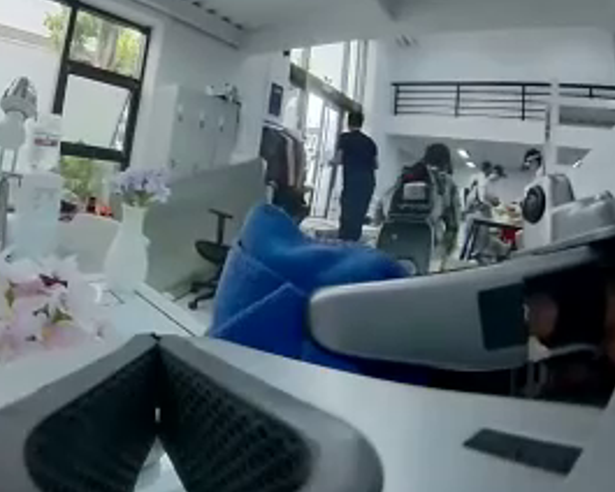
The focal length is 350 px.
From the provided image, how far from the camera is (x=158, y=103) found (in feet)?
9.744

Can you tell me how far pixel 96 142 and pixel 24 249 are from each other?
144.0cm

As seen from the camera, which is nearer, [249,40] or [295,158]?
[249,40]

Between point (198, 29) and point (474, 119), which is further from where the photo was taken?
point (474, 119)

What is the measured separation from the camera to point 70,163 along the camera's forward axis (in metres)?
2.810

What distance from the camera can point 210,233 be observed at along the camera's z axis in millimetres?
3163

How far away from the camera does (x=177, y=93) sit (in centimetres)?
284.4

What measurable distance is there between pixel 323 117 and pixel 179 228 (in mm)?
3746

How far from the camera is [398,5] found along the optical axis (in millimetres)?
3014

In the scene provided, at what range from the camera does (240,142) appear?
4222mm

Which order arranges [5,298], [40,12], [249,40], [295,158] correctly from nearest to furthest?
1. [5,298]
2. [40,12]
3. [249,40]
4. [295,158]

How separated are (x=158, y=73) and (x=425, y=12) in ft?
8.731

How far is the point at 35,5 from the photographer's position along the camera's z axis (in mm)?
1976

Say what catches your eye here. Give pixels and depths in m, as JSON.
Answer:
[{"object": "flowers", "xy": [12, 300], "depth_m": 0.253}]

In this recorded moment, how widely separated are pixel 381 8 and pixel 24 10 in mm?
3272

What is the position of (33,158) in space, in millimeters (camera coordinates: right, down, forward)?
(-2001, -594, 2002)

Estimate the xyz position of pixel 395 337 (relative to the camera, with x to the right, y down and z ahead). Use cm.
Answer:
(3.0, 3.1, 12.8)

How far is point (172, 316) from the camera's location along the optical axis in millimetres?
698
